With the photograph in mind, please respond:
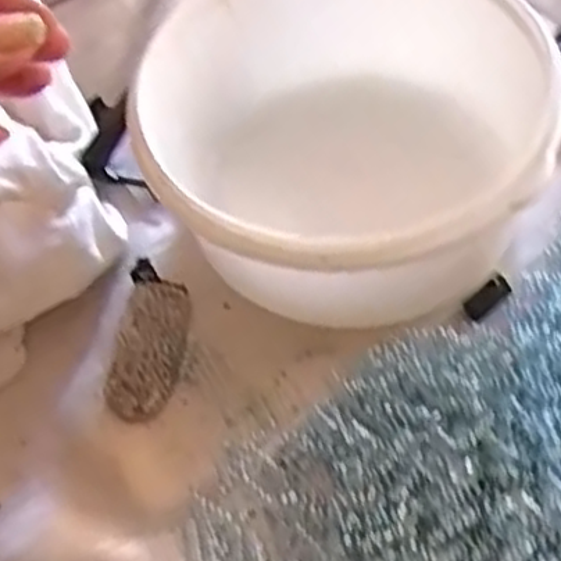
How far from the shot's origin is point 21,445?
35.2 cm

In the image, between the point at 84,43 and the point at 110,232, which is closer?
the point at 110,232

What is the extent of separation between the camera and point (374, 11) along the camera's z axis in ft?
1.28

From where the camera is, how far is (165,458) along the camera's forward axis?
34.1cm

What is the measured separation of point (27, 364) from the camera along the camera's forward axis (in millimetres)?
364

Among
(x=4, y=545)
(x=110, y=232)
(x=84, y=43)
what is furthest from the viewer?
(x=84, y=43)

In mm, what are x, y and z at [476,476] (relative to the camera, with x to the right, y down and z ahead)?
(66, 66, 303)

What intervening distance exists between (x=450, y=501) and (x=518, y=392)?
0.05 m

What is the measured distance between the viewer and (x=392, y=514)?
30.6 centimetres

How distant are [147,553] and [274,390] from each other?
7.4 centimetres

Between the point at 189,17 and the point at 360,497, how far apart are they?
19.4 centimetres

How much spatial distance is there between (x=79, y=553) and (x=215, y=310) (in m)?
0.10

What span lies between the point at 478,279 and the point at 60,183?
167 mm

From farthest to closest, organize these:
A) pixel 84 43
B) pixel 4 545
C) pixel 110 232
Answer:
pixel 84 43 > pixel 110 232 > pixel 4 545

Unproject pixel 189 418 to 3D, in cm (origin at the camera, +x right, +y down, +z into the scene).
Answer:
(-3.4, 5.2, 35.2)

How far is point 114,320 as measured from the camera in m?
0.36

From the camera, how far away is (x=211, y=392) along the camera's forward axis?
0.36 metres

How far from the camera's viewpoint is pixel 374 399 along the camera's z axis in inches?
13.00

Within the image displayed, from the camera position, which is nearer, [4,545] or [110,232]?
[4,545]

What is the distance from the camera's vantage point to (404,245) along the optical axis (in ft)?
0.95

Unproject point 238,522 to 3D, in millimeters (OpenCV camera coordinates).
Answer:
(-14, 84, 323)

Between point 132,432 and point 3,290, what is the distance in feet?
0.24
